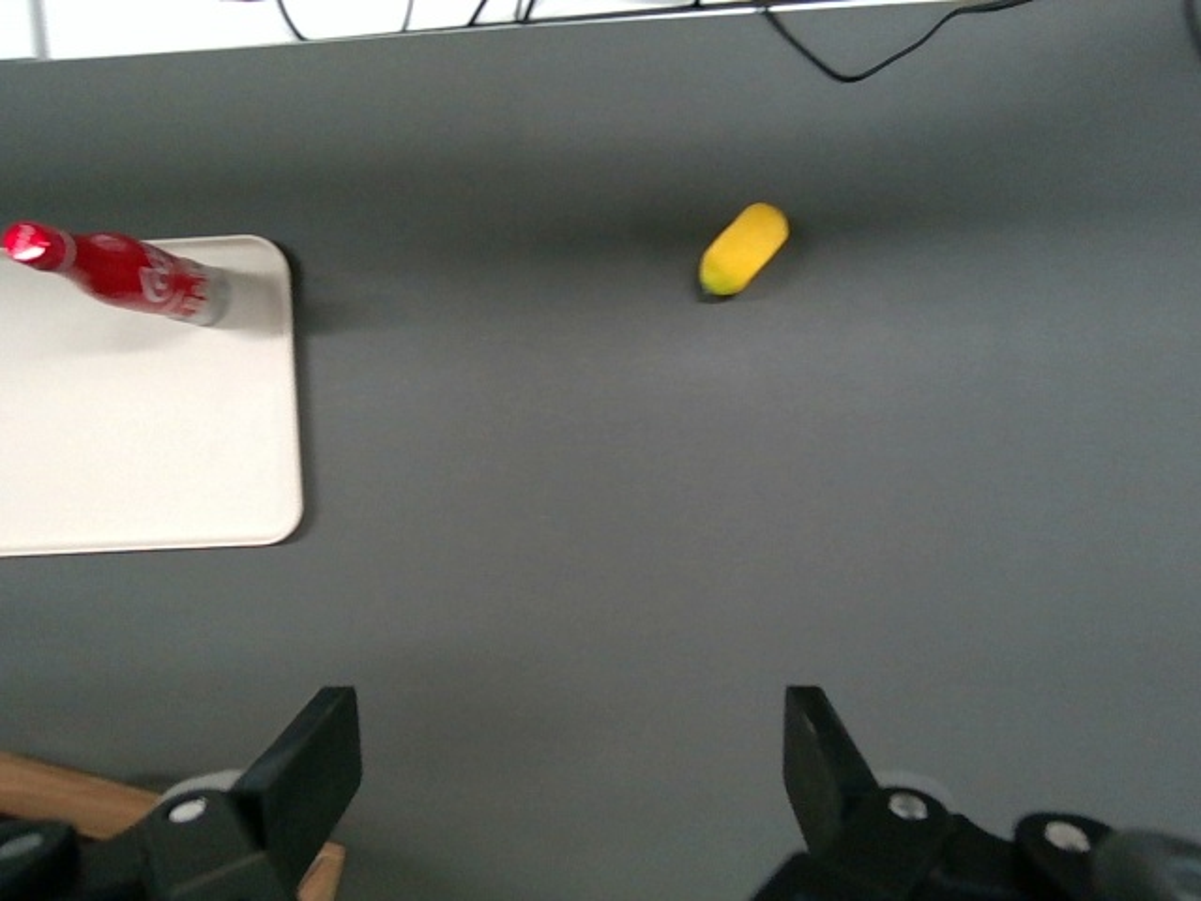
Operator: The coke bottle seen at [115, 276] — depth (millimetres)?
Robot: 491mm or so.
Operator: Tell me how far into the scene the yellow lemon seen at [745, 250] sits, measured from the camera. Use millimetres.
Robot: Roughly 574mm.
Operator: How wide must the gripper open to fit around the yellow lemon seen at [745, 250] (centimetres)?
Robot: Something like 4cm.
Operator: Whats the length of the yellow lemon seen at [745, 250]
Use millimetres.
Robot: I make the yellow lemon seen at [745, 250] about 89mm.
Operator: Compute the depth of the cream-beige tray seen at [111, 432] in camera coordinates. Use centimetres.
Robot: Its depth is about 63cm.
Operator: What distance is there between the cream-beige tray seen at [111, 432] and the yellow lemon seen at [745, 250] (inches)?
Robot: Just about 22in.
